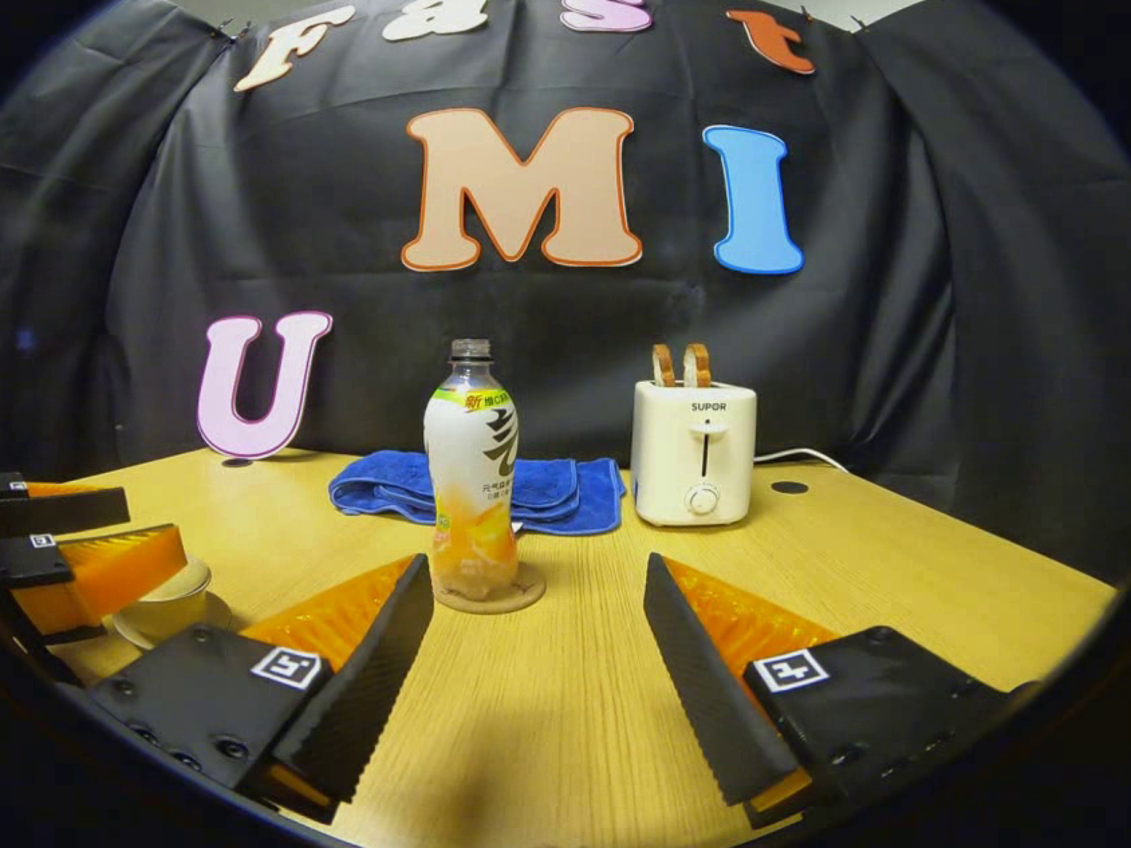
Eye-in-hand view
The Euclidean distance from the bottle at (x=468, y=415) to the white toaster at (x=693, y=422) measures 23.5 centimetres.
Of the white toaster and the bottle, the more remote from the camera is the white toaster.
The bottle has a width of 5.4 centimetres.
